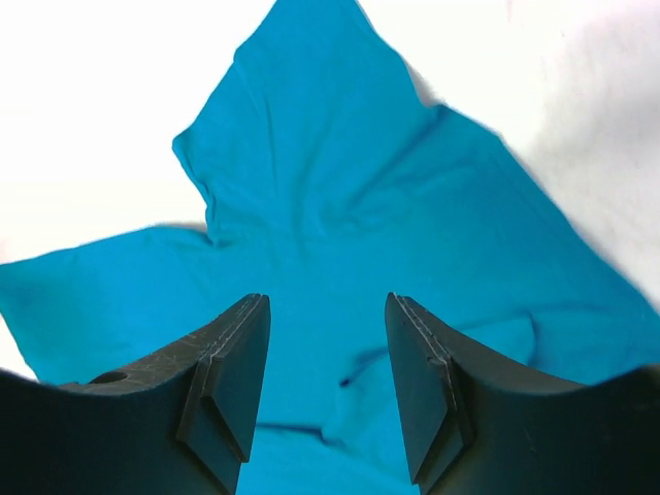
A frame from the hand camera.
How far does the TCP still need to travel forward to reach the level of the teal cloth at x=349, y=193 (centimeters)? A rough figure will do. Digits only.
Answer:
12
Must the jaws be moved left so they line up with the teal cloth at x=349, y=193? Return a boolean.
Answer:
false
